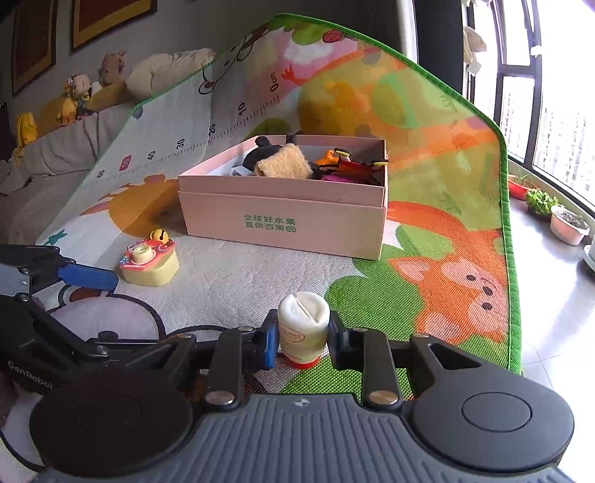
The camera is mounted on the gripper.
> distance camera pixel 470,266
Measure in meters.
0.227
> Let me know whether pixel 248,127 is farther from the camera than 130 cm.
No
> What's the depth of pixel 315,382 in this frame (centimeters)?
14.7
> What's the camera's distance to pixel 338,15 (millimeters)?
906
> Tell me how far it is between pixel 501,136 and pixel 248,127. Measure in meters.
0.483
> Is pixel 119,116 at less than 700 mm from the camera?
No
